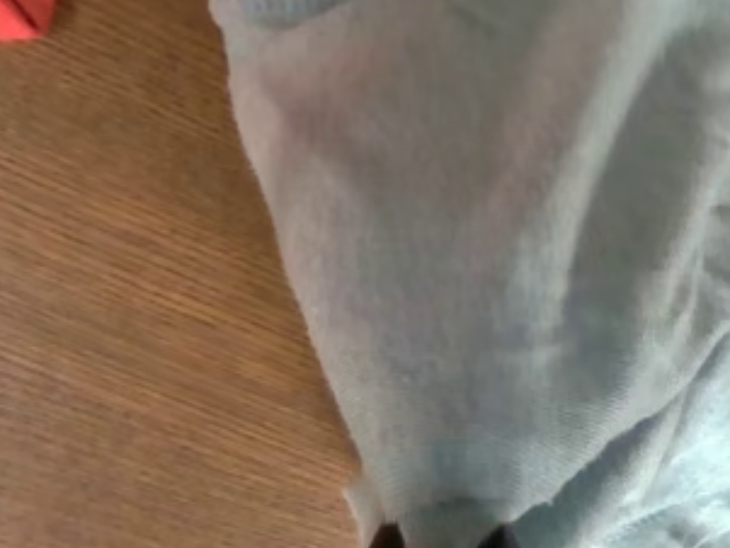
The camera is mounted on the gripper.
Operator: Depth estimate for the cloth at (646, 168), please.
Robot: ~18.4cm.
Operator: What's the depth to point (78, 512)?
Robot: ~21.5cm.
Operator: What's the depth of point (597, 495) in this frame?
Robot: ~19.6cm.
Operator: i need the depth for point (673, 524)
Robot: ~21.7cm.
Operator: Give me the depth of point (117, 423).
Robot: ~21.1cm.
Operator: depth from camera for point (195, 100)
Robot: ~19.9cm.
Operator: Estimate how far from the lens point (687, 425) is.
Robot: ~20.0cm.
Operator: Checking: how far is point (137, 309) from my camera right now?
Robot: ~20.7cm.
